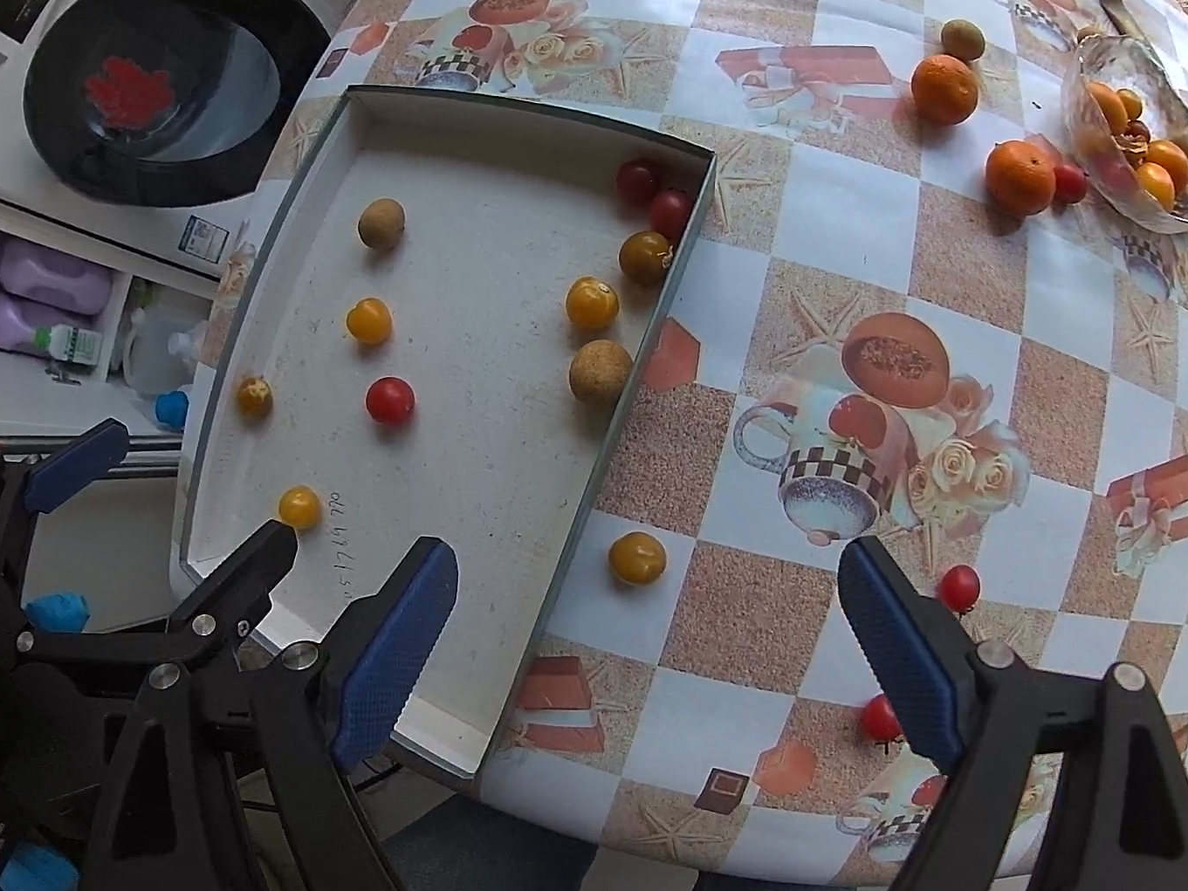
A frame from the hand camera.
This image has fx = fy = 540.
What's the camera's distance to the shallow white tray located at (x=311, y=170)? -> The shallow white tray located at (x=311, y=170) sits about 23.0 centimetres away.
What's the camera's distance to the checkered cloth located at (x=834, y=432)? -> The checkered cloth located at (x=834, y=432) sits about 22.1 centimetres away.
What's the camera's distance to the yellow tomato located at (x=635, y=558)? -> The yellow tomato located at (x=635, y=558) sits about 20.8 centimetres away.
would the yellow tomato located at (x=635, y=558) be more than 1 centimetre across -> yes
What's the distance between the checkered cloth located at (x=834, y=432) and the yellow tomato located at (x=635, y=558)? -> roughly 9.9 centimetres
